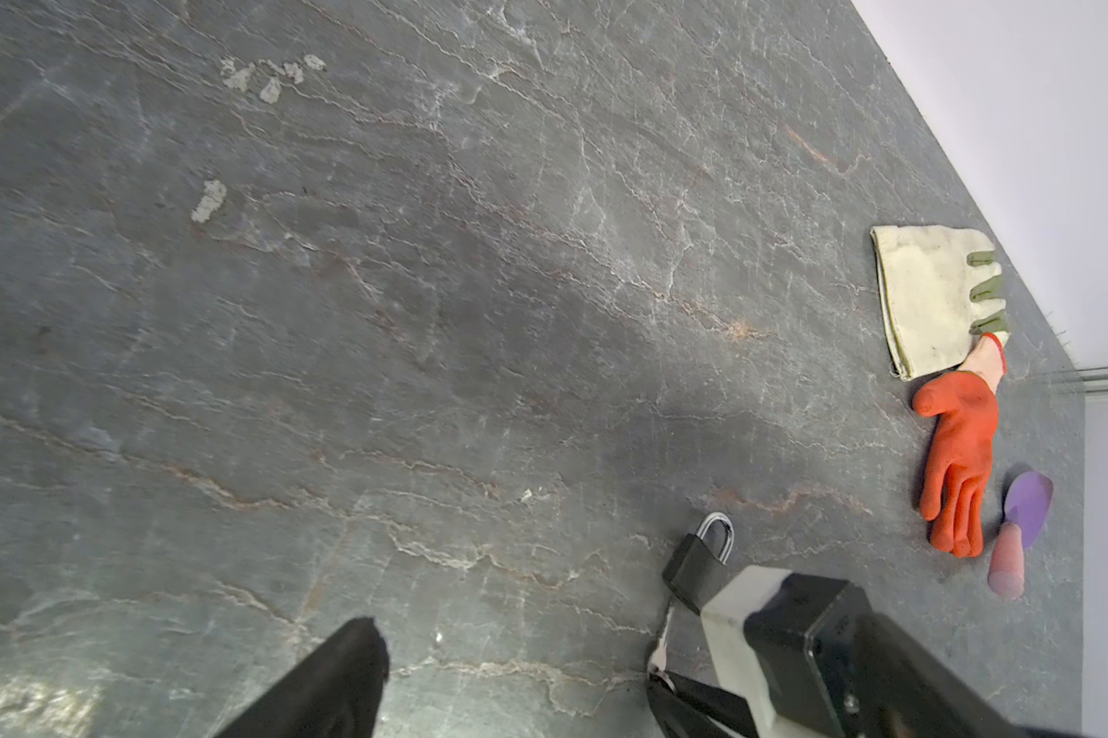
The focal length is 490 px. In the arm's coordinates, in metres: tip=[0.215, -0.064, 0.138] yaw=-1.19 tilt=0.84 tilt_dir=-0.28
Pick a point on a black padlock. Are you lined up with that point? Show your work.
Black padlock: pixel (696, 577)
Where the gripper would land if lowered straight down: (420, 549)
Error right in the image ≈ 0.143 m
Error up in the image ≈ -0.026 m
Image right, in the arm's axes = (cos(yaw), sin(yaw)) = (cos(-1.19), sin(-1.19)) = (0.372, -0.928)
Image up, in the arm's axes = (-sin(yaw), cos(yaw)) = (0.928, 0.372)
Move = error right × image right + error up × image up = 0.143 × (0.372, -0.928) + (-0.026) × (0.928, 0.372) = (0.029, -0.142) m
Goal = tip + move = (0.215, -0.064) + (0.029, -0.142) = (0.244, -0.206) m
Distance to move = √(0.029² + (-0.142)²) = 0.145 m
Lined up (within 0.02 m)? 0.145 ≥ 0.02, so no
